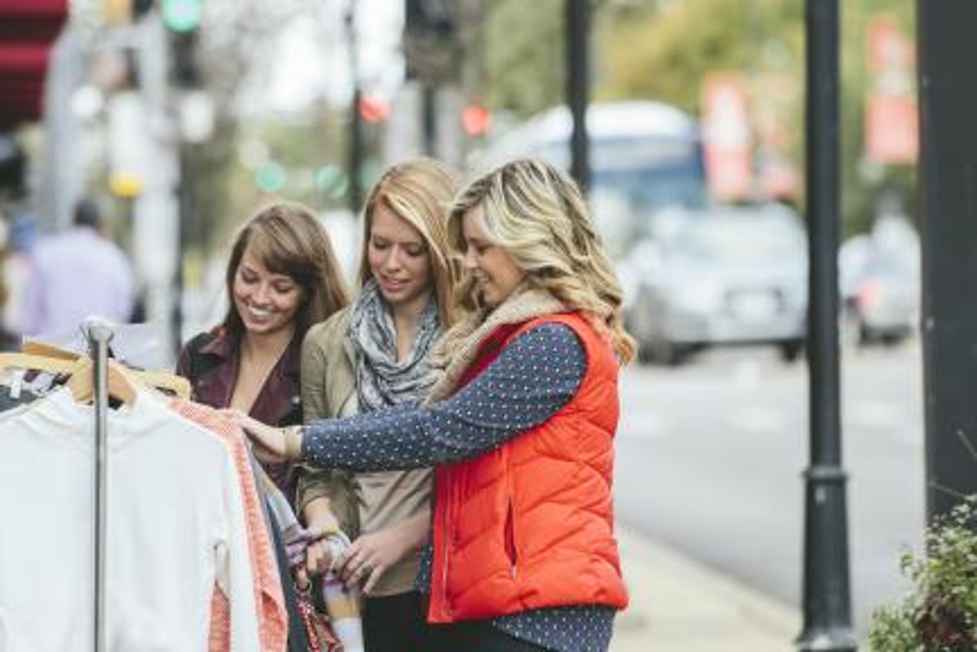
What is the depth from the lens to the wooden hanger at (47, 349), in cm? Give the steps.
Edges: (20, 344), (80, 357)
Real size across the view: about 11.9 cm
Size in the image = sqrt((80 - 20)^2 + (357 - 344)^2) = 61 px
Focal length: about 3960 px
Depth = focal length * real size / size in the image = 3960 * 11.9 / 61 = 772.5 cm
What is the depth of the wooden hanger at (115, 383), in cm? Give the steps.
Edges: (69, 377), (138, 390)
Real size across the view: about 13.1 cm
Size in the image = sqrt((138 - 69)^2 + (390 - 377)^2) = 70 px
Depth = focal length * real size / size in the image = 3960 * 13.1 / 70 = 741.1 cm
